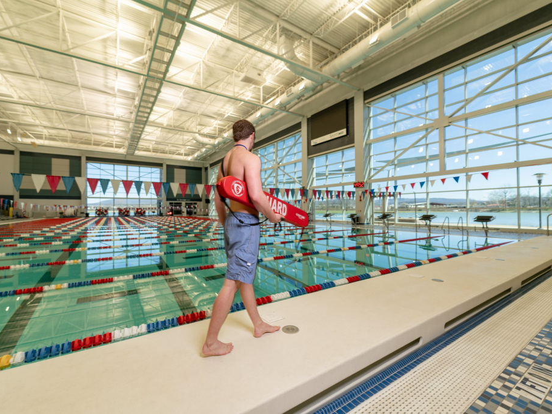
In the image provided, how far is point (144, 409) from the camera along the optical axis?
2.96 ft

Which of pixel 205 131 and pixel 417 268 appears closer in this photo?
pixel 417 268

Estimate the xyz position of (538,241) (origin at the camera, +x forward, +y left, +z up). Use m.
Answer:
(5.68, -5.77, -0.76)

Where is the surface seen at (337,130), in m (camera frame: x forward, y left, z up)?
(13.52, -3.27, 4.15)

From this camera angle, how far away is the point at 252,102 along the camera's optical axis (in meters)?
12.5

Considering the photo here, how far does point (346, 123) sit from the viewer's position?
13.1 metres

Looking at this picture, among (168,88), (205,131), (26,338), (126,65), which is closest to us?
(26,338)

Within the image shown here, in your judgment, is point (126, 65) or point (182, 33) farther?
point (126, 65)

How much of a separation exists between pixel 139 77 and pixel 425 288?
50.0 ft

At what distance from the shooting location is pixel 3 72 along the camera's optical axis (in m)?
11.5

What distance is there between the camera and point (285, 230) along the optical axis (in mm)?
9962

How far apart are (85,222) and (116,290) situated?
15738 mm

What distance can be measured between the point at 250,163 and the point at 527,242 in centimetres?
712

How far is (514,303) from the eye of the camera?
231cm

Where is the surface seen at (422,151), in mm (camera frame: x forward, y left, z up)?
(11149, -6414, 2453)

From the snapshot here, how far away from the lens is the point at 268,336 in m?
1.45

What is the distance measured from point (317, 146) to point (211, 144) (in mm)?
9536

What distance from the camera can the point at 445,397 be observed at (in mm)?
1161

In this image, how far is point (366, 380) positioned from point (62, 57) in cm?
1572

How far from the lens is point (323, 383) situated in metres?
1.14

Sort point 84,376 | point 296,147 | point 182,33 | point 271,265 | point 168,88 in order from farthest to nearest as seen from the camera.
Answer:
point 296,147
point 168,88
point 182,33
point 271,265
point 84,376

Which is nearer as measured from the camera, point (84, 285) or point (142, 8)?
point (84, 285)

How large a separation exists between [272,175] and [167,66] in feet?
37.1
